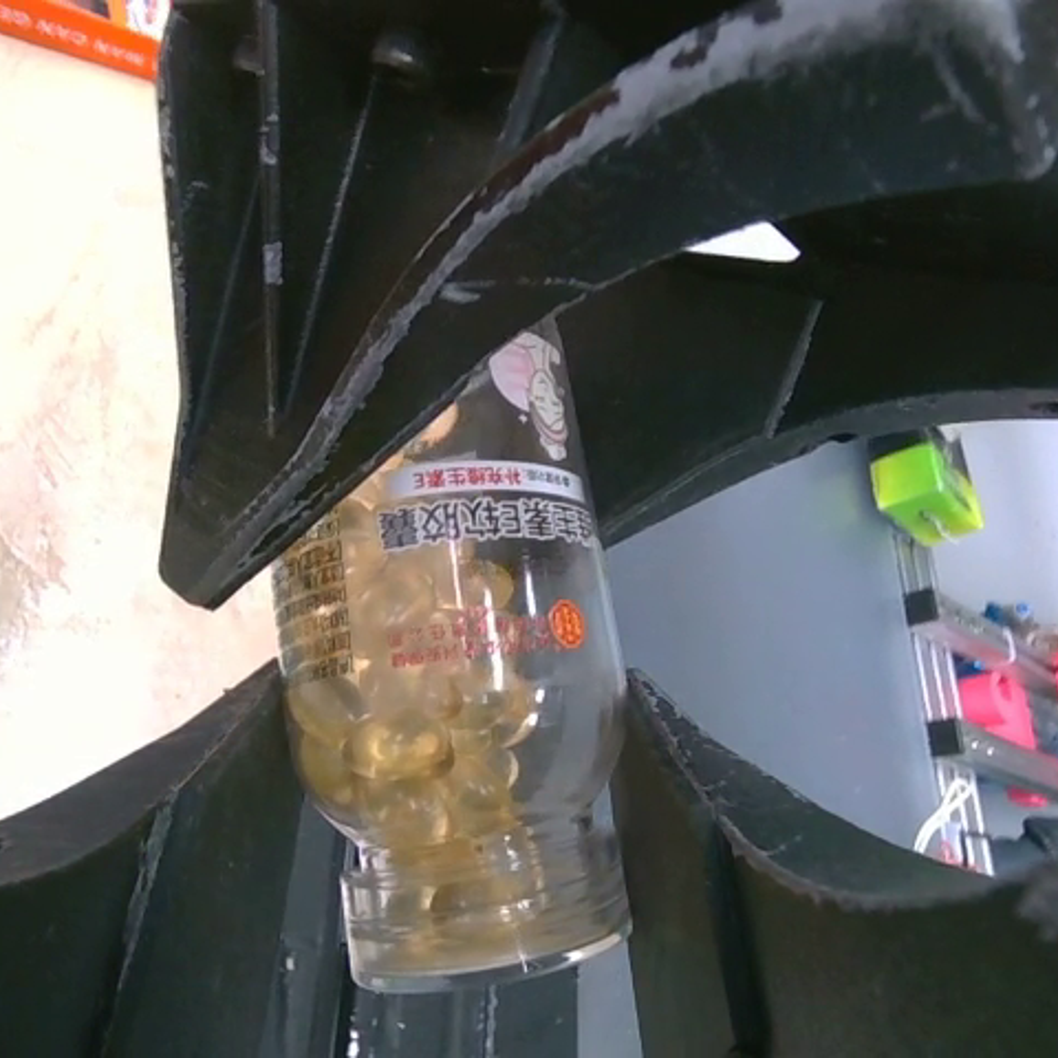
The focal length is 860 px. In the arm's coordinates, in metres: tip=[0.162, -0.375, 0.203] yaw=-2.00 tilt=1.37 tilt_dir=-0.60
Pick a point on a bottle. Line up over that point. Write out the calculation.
Bottle: pixel (450, 640)
Spot straight below the gripper: (458, 677)
Gap right in the picture ≈ -0.025 m
Gap up in the picture ≈ -0.008 m, after correcting for the viewing angle (in raw pixels, the point is above the landing spot)
Picture right, in the arm's axes = (cos(yaw), sin(yaw)) = (cos(-2.00), sin(-2.00)) = (-0.416, -0.909)
Picture up, in the arm's axes = (-sin(yaw), cos(yaw)) = (0.909, -0.416)
Move = gap right × picture right + gap up × picture up = -0.025 × (-0.416, -0.909) + (-0.008) × (0.909, -0.416) = (0.003, 0.026) m
Goal = tip + move = (0.162, -0.375) + (0.003, 0.026) = (0.165, -0.349) m
Distance to move = √(0.003² + 0.026²) = 0.026 m
Lined up already (within 0.02 m)? 0.026 ≥ 0.02, so no
